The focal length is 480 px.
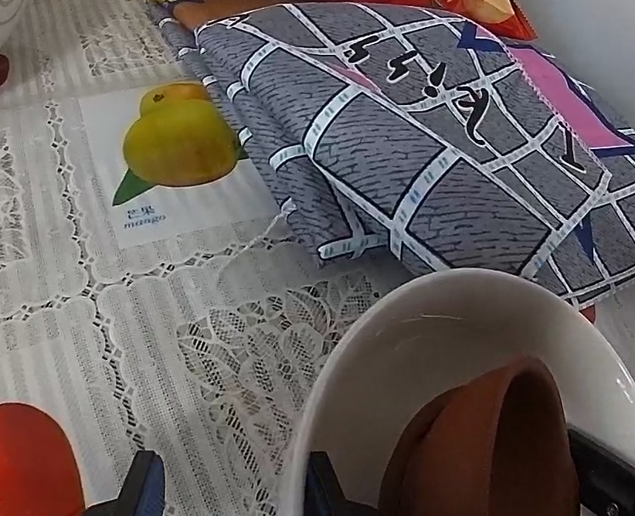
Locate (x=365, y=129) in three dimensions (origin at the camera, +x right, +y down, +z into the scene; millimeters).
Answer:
(17, -44, 158)

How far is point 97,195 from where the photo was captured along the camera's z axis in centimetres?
18.1

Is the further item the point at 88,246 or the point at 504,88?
the point at 504,88

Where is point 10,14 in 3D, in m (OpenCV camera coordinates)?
(-0.146, -0.136, 0.185)

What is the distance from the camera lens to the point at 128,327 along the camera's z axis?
152 millimetres

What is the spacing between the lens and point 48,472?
0.12 meters

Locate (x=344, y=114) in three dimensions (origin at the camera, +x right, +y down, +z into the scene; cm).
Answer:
(1.1, -5.0, 16.2)

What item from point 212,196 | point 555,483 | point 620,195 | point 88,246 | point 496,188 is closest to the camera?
point 555,483

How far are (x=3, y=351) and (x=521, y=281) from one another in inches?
6.58

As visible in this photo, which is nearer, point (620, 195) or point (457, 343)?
point (457, 343)

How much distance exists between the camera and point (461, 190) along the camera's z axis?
144mm

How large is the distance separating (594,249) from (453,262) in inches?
4.97

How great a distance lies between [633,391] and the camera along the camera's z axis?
0.12 m

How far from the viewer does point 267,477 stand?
0.446ft

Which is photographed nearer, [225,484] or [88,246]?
[225,484]

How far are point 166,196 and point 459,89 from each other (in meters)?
0.15

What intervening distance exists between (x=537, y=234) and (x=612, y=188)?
15.2 cm

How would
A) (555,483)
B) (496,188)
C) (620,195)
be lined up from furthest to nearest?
(620,195), (496,188), (555,483)

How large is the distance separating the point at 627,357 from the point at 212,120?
239 mm

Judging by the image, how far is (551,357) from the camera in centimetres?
13.3

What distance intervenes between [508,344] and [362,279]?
6.6 centimetres

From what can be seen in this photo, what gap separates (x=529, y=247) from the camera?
0.436ft

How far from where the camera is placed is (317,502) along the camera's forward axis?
0.08m
